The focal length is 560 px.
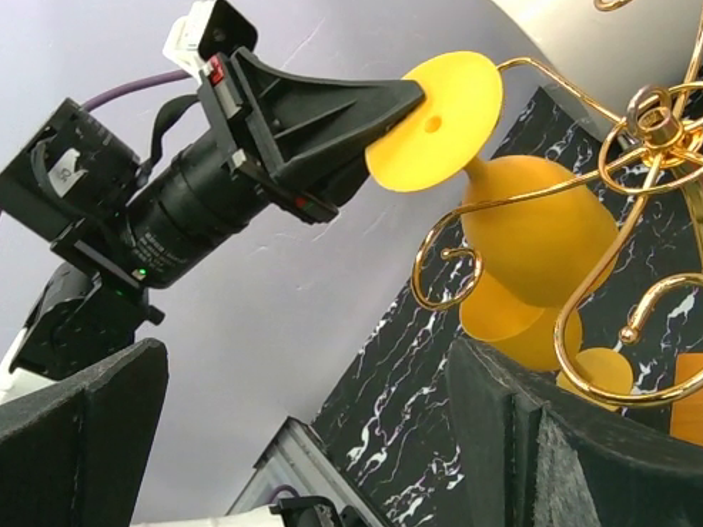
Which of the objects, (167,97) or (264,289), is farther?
(264,289)

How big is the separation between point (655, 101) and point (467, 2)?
0.66 m

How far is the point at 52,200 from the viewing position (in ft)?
1.01

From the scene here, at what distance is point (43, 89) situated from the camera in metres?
0.60

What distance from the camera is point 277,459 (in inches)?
32.35

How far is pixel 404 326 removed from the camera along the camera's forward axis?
78.9 cm

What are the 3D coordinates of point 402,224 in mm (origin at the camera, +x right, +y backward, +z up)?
(77, -853, 58)

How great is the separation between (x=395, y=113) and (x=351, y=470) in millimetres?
545

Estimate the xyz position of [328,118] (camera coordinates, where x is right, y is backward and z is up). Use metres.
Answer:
(-0.012, -0.295, 0.075)

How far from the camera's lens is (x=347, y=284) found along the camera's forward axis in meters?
0.83

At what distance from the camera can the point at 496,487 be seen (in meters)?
0.11

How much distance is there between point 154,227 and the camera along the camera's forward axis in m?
0.33

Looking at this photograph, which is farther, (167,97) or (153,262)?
(167,97)

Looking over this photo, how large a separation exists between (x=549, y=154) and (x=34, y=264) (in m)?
0.67

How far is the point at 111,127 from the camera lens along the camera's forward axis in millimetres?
643

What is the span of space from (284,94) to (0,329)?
521 mm

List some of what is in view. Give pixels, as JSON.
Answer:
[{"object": "wine glass rack", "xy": [655, 117]}]
